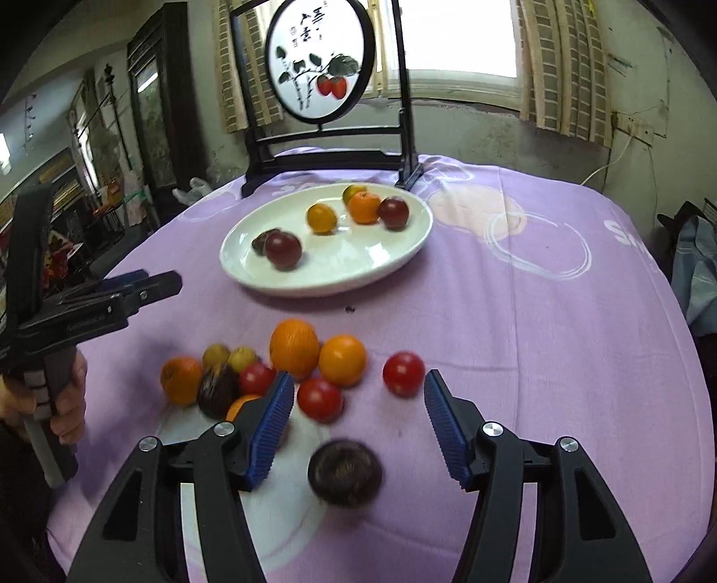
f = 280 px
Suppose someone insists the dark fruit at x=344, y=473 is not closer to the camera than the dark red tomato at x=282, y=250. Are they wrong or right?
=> Wrong
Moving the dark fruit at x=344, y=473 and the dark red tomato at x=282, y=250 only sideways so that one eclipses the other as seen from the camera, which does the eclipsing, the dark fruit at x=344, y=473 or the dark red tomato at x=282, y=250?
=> The dark fruit
